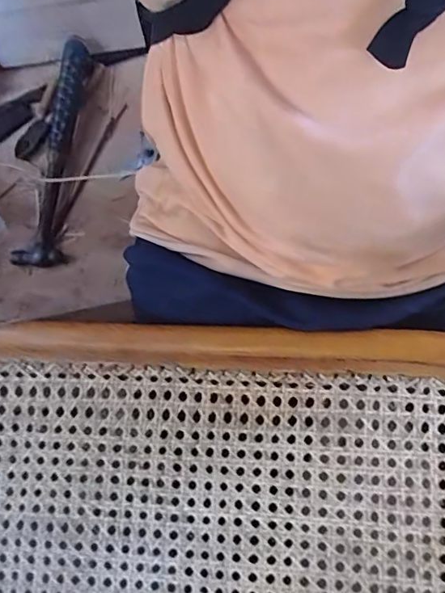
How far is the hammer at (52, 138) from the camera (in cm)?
55.4
